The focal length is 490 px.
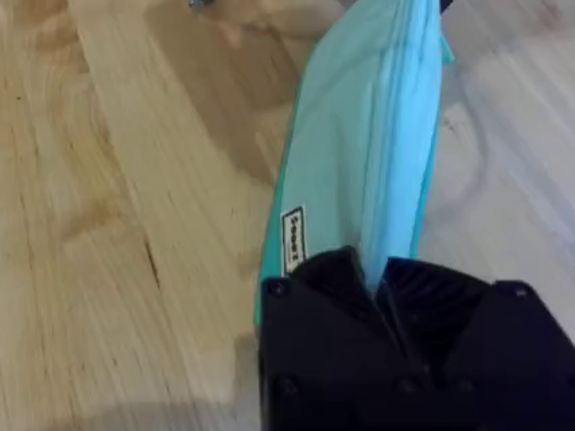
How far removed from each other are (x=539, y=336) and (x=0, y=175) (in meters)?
0.308

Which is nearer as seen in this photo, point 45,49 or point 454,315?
point 454,315

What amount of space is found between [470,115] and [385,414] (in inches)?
11.27

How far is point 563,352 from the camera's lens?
0.373 feet

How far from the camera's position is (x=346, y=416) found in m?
0.093

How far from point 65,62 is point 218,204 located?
160 millimetres

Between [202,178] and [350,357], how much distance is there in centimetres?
21.5

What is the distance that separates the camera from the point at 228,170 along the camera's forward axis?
12.26 inches

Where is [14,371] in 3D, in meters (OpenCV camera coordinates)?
(-0.147, 0.084, 0.254)

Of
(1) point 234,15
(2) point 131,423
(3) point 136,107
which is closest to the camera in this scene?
(2) point 131,423

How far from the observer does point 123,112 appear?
0.326 m

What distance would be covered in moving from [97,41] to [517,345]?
0.341m

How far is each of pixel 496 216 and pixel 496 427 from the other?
23.7cm

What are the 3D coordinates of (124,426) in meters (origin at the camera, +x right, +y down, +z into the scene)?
(-0.084, 0.108, 0.246)

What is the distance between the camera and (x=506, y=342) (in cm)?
11.7

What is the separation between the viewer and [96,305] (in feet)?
0.889

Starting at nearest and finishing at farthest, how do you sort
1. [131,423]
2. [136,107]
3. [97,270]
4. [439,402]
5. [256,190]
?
[439,402]
[131,423]
[97,270]
[256,190]
[136,107]

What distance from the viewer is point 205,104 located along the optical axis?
1.090 ft

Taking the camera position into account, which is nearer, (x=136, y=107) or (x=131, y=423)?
(x=131, y=423)

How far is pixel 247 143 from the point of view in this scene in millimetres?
321

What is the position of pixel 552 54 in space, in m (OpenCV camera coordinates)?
(0.189, -0.115, 0.365)

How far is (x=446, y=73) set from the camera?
0.354 meters

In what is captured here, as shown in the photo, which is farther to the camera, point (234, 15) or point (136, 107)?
point (234, 15)
